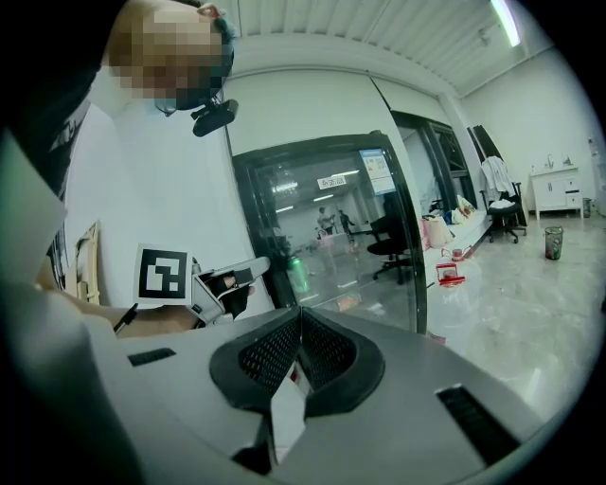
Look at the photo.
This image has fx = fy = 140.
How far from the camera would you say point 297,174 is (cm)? I'd estimate 27.2cm.
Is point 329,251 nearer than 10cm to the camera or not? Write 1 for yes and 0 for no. 0
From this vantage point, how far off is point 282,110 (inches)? I'd estimate 40.1in.
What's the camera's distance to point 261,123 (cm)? 98.9cm, roughly.
